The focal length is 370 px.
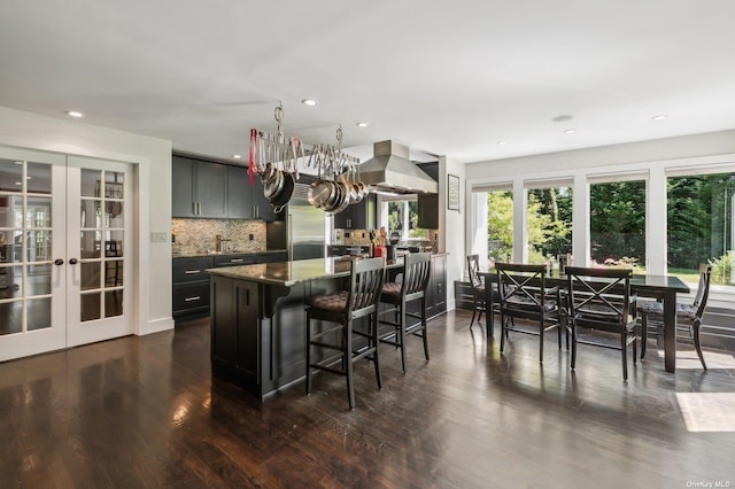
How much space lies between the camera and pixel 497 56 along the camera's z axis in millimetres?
2420

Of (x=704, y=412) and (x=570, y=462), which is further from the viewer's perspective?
(x=704, y=412)

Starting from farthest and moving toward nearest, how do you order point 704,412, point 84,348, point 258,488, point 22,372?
point 84,348 → point 22,372 → point 704,412 → point 258,488

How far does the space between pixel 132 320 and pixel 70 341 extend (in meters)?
0.61

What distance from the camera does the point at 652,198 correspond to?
455 cm

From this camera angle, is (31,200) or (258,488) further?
(31,200)

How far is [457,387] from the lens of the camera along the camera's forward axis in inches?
112

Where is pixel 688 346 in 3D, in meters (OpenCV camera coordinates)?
(3.49, 1.11, 4.00)

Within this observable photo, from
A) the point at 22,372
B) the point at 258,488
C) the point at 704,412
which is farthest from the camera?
the point at 22,372

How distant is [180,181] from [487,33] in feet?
14.8

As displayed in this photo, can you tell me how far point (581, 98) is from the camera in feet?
10.4

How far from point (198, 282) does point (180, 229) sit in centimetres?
99

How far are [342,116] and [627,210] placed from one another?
3.90 metres

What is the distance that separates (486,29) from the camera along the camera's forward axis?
210 cm

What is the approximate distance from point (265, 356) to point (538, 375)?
2.23 m

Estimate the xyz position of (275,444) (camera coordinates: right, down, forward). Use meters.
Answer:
(-0.52, 1.13, 2.08)

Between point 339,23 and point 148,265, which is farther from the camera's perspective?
point 148,265

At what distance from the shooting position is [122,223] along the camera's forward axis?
4.28m

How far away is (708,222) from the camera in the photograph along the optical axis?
4.31 meters

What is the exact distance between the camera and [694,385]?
2.91 meters

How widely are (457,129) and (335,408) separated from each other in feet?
10.3

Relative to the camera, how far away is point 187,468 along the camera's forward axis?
1869 mm

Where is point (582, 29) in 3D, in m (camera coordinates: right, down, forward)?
(1.23, -1.23, 2.10)
